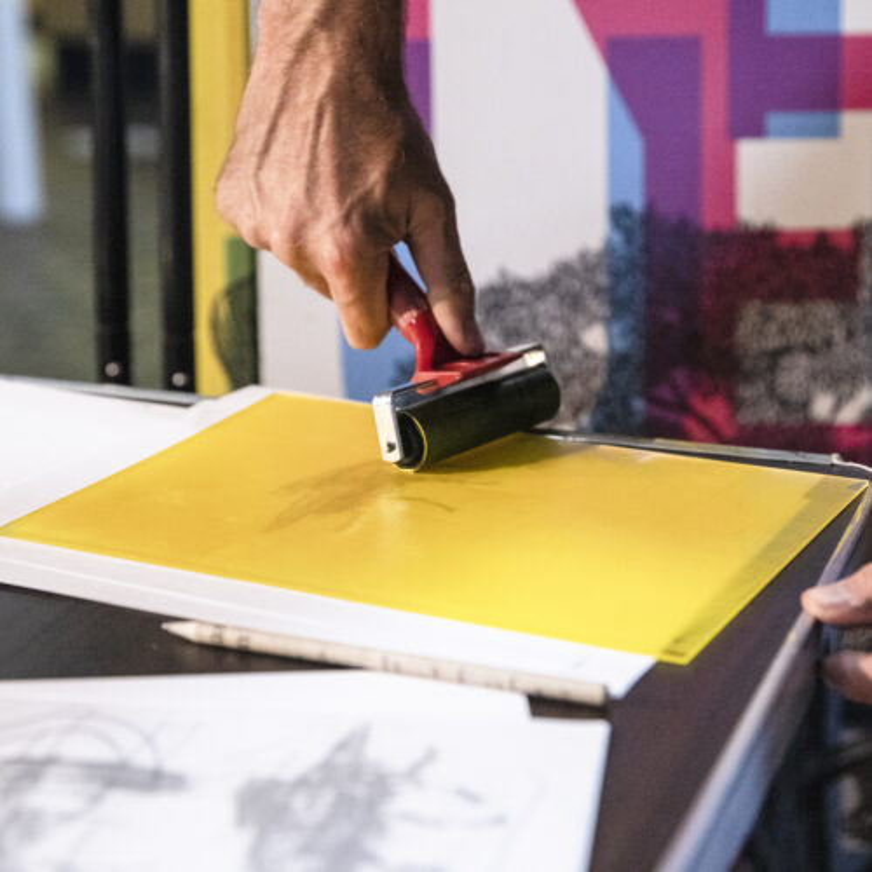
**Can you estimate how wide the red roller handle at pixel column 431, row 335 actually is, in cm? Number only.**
3.2

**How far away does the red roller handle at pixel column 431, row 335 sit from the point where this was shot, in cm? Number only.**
109.4

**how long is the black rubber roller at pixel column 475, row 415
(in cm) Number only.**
9.0

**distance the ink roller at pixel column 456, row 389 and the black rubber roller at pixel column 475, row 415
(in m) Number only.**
0.018

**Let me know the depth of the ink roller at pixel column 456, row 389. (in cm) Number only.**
105.3

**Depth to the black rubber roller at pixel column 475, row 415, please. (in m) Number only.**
1.050

